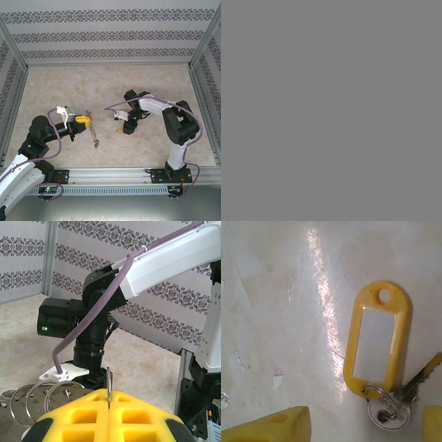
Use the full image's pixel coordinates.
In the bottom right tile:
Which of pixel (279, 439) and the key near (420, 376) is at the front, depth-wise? Closer: pixel (279, 439)
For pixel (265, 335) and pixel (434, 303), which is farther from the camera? That would be pixel (265, 335).
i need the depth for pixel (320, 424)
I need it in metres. Approximately 0.127 metres.
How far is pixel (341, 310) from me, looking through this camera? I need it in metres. About 0.111 metres from the camera.
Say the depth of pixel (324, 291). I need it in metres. Estimated at 0.113 metres.
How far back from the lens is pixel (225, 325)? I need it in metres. I'd estimate 0.141 metres.
